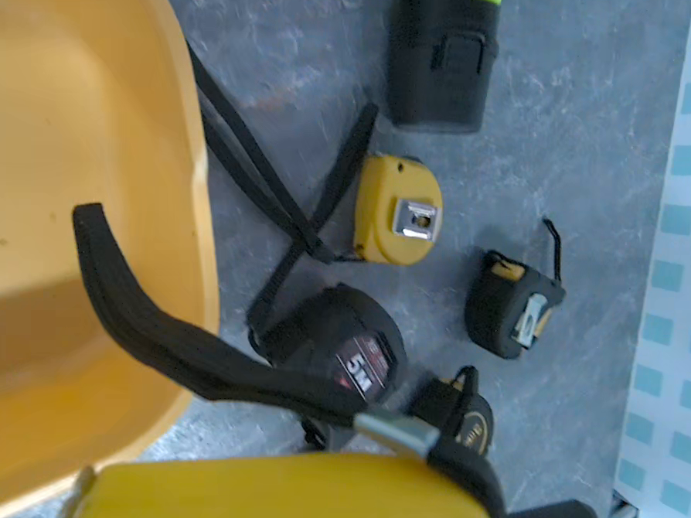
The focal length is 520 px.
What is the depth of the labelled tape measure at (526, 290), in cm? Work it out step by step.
Actual span ≈ 5.9 cm
Edge pixels: (482, 262), (554, 308)
Apparent span = √((554 − 482)² + (308 − 262)²) = 85 px
Distance from the camera = focal length × actual span / apparent span = 520 × 5.9 / 85 = 36.1 cm
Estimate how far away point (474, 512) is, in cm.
7.2
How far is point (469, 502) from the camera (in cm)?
7.3
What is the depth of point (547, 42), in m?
0.37
